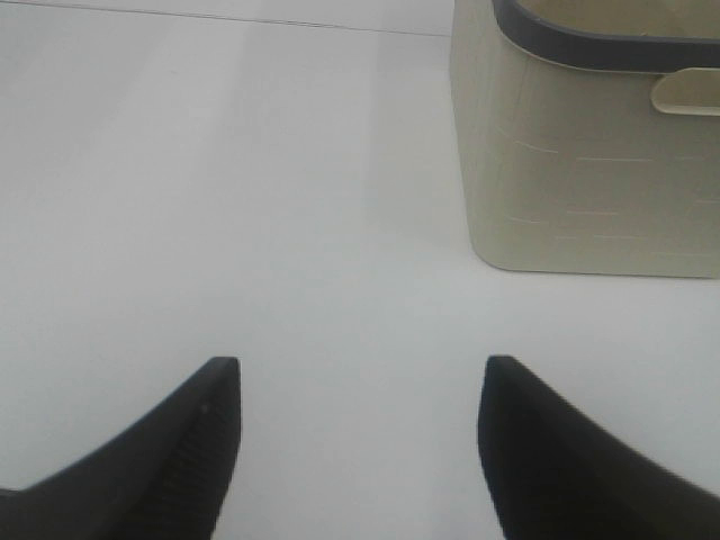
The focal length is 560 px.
From the lens, the beige basket at pixel (585, 169) is about 365 mm away.
Comparing point (10, 493) and point (408, 46), the more distant object is point (408, 46).
The camera depth at point (615, 235) is 417 mm.
In this image, the depth of point (651, 84) is roughly 309 mm.
From the camera, point (26, 55) is more distant than point (119, 234) by 158 mm.
The z-distance from the camera to point (467, 471) is 358 mm.
The straight-line distance between the beige basket at pixel (585, 169) and point (615, 235) is 79 mm.
